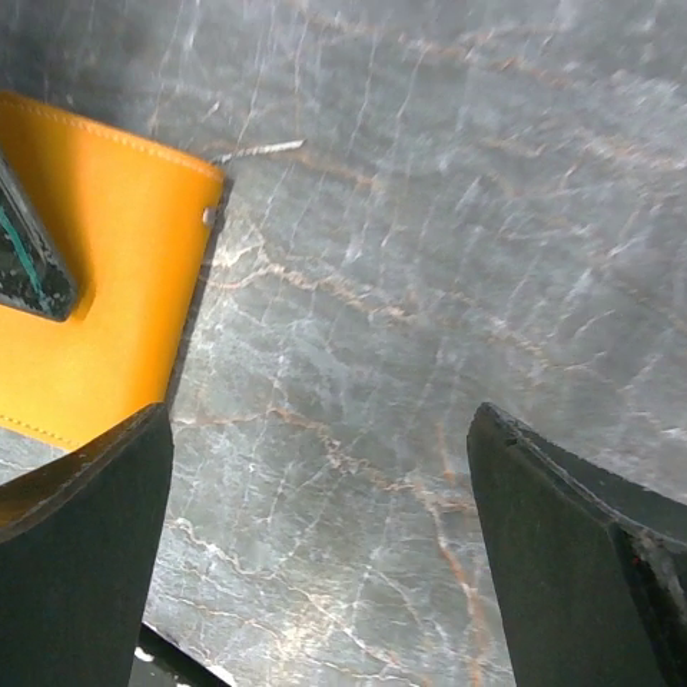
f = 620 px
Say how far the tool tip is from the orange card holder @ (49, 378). The gap from the gripper tips to the orange card holder @ (49, 378) is around 10.5 centimetres.
